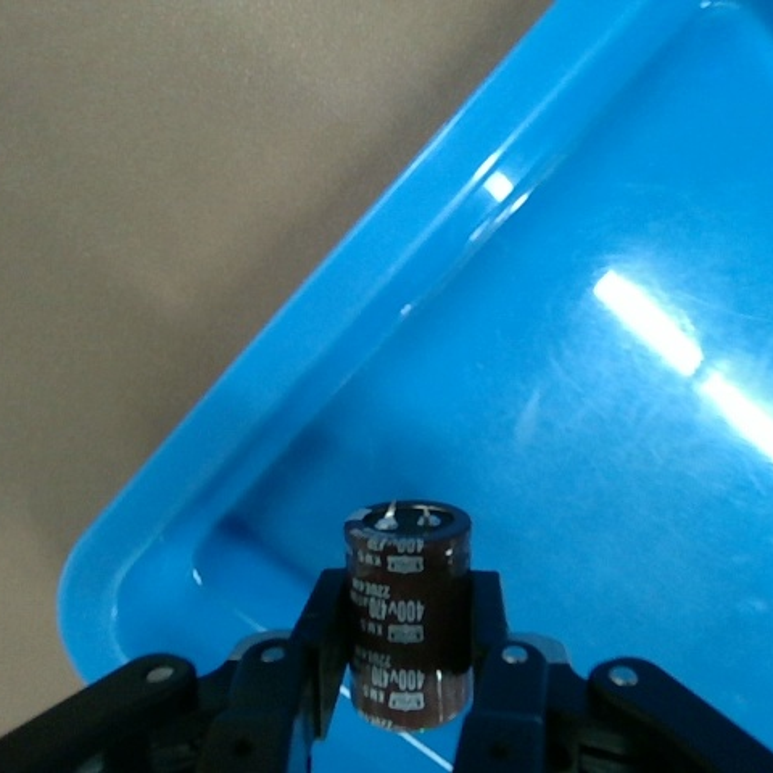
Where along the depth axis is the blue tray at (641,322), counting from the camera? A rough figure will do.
~0.17 metres
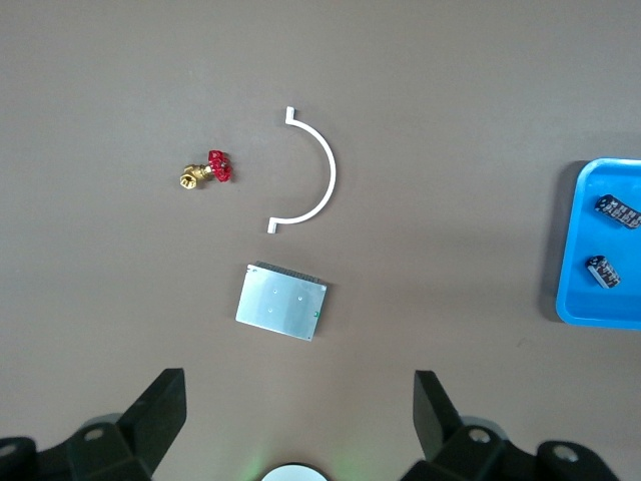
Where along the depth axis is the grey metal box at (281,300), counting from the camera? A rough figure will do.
~0.63 metres
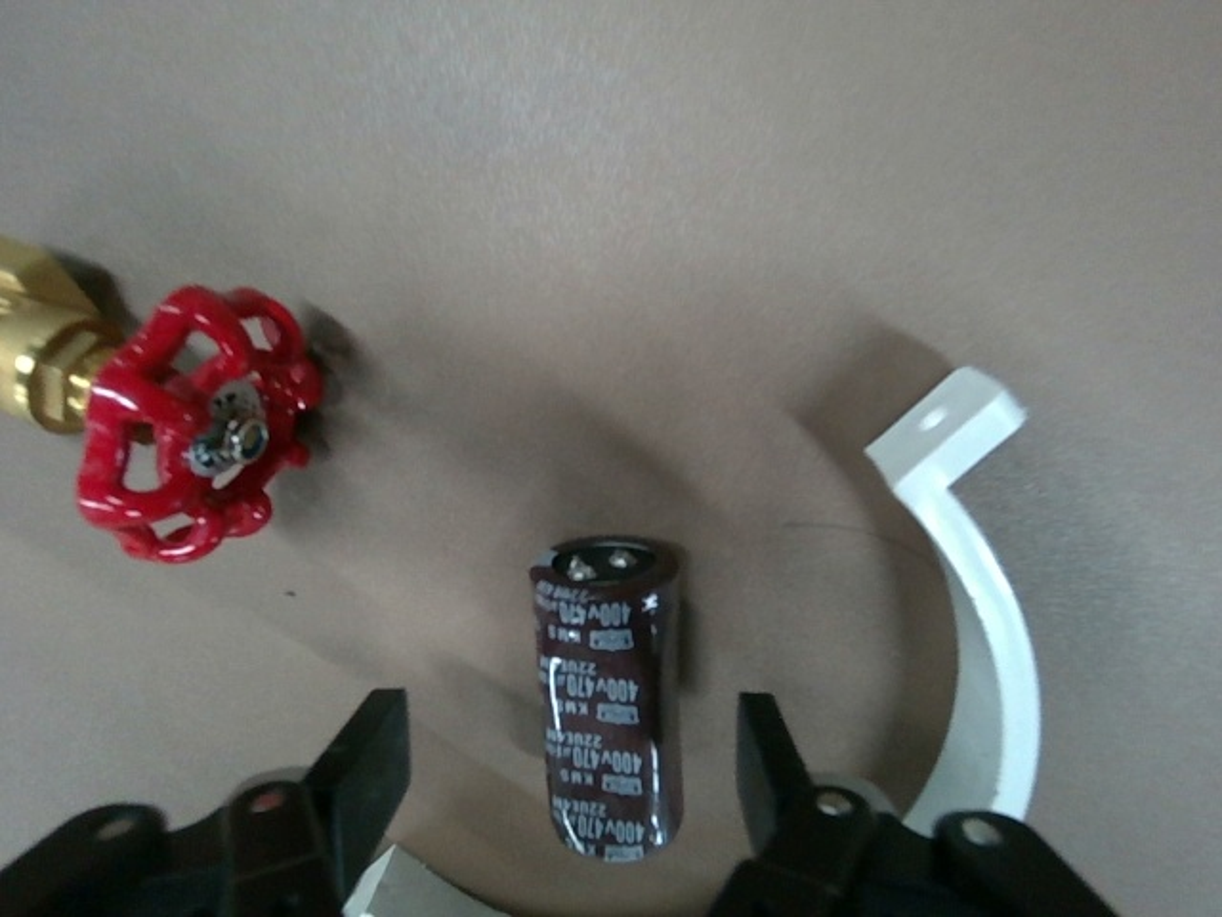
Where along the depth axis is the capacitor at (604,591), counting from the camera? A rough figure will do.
~0.14 metres
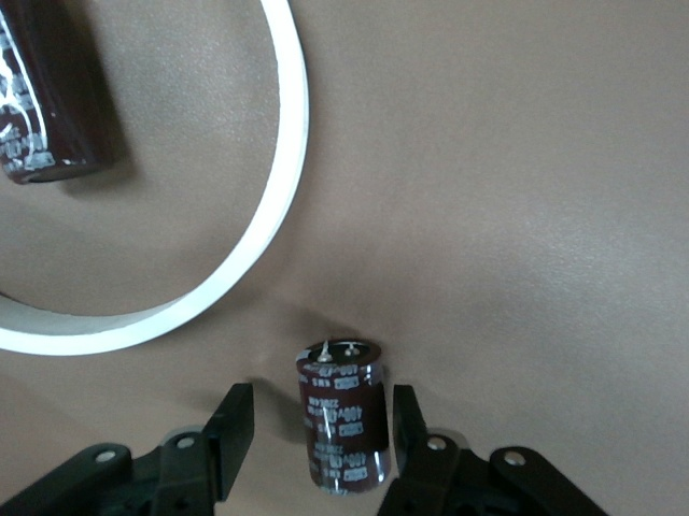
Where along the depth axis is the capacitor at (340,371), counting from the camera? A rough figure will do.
~0.14 metres
